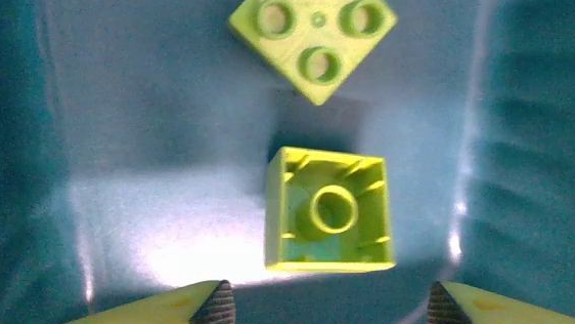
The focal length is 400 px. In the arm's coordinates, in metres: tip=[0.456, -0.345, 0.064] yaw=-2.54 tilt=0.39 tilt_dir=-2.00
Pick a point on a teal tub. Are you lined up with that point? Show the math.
Teal tub: pixel (121, 115)
Going straight down, the gripper lands at: (304, 254)
Error right in the image ≈ -0.046 m
Error up in the image ≈ 0.039 m
Image right, in the arm's axes = (cos(yaw), sin(yaw)) = (cos(-2.54), sin(-2.54)) = (-0.824, -0.566)
Image up, in the arm's axes = (-sin(yaw), cos(yaw)) = (0.566, -0.824)
Move = error right × image right + error up × image up = -0.046 × (-0.824, -0.566) + 0.039 × (0.566, -0.824) = (0.060, -0.006) m
Target = tip + move = (0.456, -0.345) + (0.060, -0.006) = (0.516, -0.351) m
Distance to move = √(0.060² + (-0.006)²) = 0.060 m
Lined up (within 0.02 m)? 0.060 ≥ 0.02, so no
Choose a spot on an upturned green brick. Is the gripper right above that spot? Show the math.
Upturned green brick: pixel (328, 208)
Going straight down, the gripper lands at: (304, 254)
Error right in the image ≈ 0.010 m
Error up in the image ≈ 0.010 m
Image right, in the arm's axes = (cos(yaw), sin(yaw)) = (cos(-2.54), sin(-2.54)) = (-0.824, -0.566)
Image up, in the arm's axes = (-sin(yaw), cos(yaw)) = (0.566, -0.824)
Move = error right × image right + error up × image up = 0.010 × (-0.824, -0.566) + 0.010 × (0.566, -0.824) = (-0.003, -0.014) m
Target = tip + move = (0.456, -0.345) + (-0.003, -0.014) = (0.453, -0.359) m
Distance to move = √((-0.003)² + (-0.014)²) = 0.014 m
Lined up (within 0.02 m)? 0.014 < 0.02, so yes
